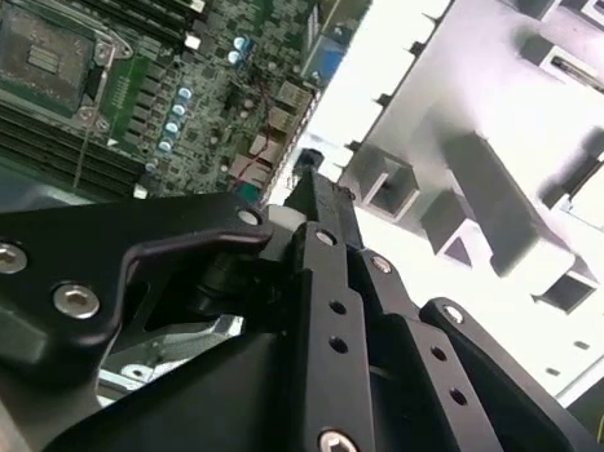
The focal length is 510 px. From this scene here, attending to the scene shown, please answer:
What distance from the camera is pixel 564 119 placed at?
358 mm

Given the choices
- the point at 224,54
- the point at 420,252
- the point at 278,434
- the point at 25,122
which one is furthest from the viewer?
the point at 420,252

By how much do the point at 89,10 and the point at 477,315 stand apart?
0.386m

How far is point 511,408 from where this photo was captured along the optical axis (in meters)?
0.098

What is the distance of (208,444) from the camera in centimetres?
6.4

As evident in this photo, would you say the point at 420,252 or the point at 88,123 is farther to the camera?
the point at 420,252

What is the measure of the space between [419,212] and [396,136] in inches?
2.67

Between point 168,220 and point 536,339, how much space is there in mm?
459

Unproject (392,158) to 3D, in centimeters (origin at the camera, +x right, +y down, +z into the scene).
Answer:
(6.5, -4.9, 37.3)

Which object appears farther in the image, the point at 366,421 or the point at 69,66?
the point at 69,66

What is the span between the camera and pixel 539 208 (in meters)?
0.395

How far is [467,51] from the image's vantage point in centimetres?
33.5

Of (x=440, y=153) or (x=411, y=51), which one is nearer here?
(x=411, y=51)

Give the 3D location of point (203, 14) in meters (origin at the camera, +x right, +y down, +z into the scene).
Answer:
(-0.059, -0.126, 0.302)

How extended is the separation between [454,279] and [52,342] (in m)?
0.409

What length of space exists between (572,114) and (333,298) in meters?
0.329

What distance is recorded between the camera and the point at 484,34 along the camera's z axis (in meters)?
0.329

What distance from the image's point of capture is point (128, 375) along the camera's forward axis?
0.874 ft

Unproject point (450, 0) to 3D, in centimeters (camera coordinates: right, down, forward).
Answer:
(9.3, -14.1, 32.2)

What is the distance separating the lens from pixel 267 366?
83mm

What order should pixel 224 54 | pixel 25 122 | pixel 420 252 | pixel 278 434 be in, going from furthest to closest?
pixel 420 252
pixel 25 122
pixel 224 54
pixel 278 434

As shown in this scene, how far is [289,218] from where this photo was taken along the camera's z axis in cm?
13.2
